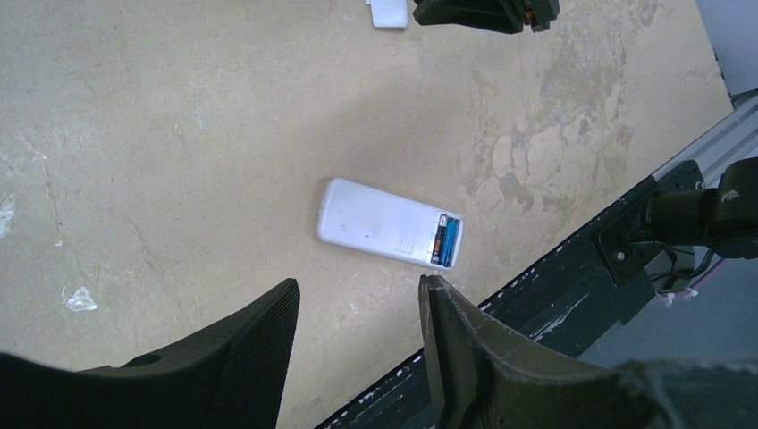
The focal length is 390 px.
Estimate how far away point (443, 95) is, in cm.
37.1
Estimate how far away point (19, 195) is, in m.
0.25
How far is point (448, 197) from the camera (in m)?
0.37
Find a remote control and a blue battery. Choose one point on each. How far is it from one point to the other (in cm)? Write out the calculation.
Remote control: pixel (391, 234), depth: about 32.7 cm
Blue battery: pixel (447, 243), depth: about 35.2 cm
Gap across the image: about 5.3 cm
Depth gap = 35.2 - 32.7 = 2.5 cm
Total distance = sqrt(gap across the image^2 + depth gap^2) = sqrt(5.3^2 + 2.5^2) = 5.9 cm
